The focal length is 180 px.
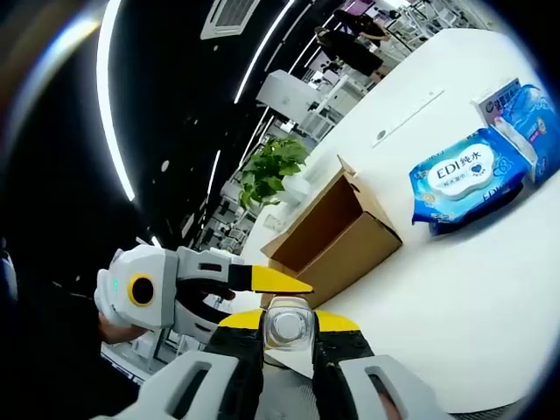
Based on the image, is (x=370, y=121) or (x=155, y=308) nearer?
(x=155, y=308)

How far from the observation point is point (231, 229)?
16.117ft

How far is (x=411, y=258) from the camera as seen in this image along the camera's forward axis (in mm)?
210

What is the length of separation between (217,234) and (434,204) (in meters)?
5.28

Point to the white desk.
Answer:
(455, 280)

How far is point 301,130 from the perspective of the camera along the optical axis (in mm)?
3160

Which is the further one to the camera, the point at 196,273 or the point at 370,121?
the point at 370,121

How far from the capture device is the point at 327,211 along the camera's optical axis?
0.39m

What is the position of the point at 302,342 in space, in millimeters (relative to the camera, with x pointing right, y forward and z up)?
(8, 89, -67)

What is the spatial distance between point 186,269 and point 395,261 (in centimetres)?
26.5

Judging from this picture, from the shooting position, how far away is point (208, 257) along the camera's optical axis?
0.15 metres

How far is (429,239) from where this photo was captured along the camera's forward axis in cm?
19.6

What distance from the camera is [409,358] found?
5.16 inches

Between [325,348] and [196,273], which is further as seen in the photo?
[196,273]

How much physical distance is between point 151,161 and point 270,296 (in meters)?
3.19

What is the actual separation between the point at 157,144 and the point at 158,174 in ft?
2.10

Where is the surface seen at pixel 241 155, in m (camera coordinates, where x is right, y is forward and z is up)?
(-1.307, 4.852, 1.954)

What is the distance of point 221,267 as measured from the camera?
0.15 m
